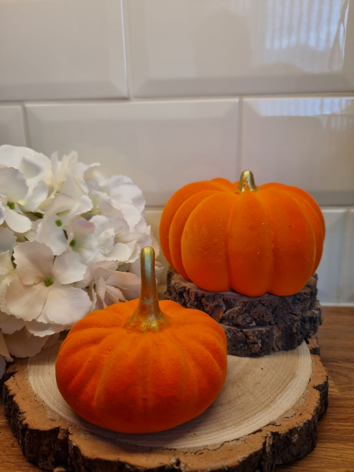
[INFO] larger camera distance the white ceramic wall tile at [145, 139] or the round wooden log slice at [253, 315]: The white ceramic wall tile
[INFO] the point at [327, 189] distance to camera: 42.4 cm
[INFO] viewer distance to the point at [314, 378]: 30.4 cm
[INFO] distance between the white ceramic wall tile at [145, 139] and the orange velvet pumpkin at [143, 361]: 22.5 cm
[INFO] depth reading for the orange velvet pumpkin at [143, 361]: 26.1 cm
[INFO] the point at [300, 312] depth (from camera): 34.2 cm
